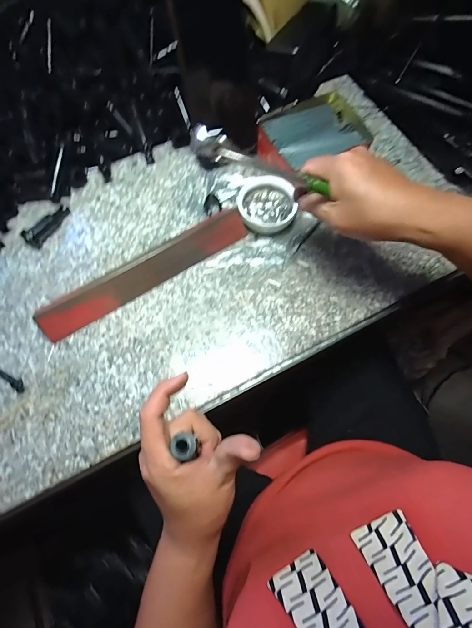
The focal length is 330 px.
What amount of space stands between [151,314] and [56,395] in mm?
131

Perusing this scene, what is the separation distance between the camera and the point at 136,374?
353mm

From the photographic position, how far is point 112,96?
46.6 centimetres

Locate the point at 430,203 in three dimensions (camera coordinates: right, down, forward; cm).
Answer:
(15.8, -8.8, 27.1)

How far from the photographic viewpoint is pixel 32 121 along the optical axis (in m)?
0.419

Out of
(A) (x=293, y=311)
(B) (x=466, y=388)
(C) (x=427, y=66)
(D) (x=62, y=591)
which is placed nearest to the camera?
(A) (x=293, y=311)

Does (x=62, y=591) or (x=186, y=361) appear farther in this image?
(x=62, y=591)

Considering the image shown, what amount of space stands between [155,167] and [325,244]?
0.256 meters

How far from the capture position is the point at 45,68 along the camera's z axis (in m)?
0.458

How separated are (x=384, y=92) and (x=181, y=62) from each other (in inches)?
11.78

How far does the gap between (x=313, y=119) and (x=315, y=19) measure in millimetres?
227

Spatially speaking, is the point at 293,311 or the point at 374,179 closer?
the point at 374,179

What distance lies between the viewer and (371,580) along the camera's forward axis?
197 mm

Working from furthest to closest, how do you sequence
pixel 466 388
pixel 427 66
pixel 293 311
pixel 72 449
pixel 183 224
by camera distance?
pixel 466 388 > pixel 427 66 > pixel 183 224 > pixel 293 311 > pixel 72 449

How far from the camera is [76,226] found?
0.432 metres

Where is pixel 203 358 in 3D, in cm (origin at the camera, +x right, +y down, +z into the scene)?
(-3.5, 5.1, 35.9)

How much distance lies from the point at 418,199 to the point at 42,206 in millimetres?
438

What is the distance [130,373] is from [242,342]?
0.127m

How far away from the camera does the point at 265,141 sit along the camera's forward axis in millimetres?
440

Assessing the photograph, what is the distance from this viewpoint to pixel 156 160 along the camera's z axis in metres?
0.476

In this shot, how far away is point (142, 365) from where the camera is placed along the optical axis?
1.172ft

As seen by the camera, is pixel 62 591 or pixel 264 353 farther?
pixel 62 591

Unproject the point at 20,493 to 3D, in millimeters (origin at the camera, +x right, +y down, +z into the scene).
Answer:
(-206, 174, 306)
